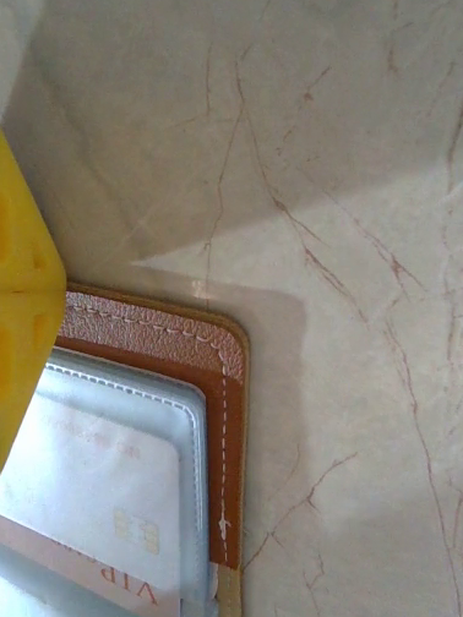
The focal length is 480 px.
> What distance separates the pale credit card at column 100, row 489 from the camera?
That's 10.1 centimeters.
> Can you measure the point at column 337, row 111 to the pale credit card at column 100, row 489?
approx 8.6 centimeters
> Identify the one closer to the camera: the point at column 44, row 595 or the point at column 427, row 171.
The closer one is the point at column 427, row 171.
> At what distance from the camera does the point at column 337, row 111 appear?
6.1 centimeters, roughly.
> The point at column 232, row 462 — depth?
Looks like 9.0 centimeters.
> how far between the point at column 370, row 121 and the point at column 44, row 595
Close to 13.8 centimeters.
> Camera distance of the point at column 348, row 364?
Maybe 7.6 centimeters.
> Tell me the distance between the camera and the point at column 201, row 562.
Its depth is about 9.9 centimeters.
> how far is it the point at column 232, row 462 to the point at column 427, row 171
My estimate is 6.0 centimeters.
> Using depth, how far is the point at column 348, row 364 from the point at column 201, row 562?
They're about 5.4 centimeters apart.
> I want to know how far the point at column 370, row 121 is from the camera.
Estimated at 5.9 centimeters.
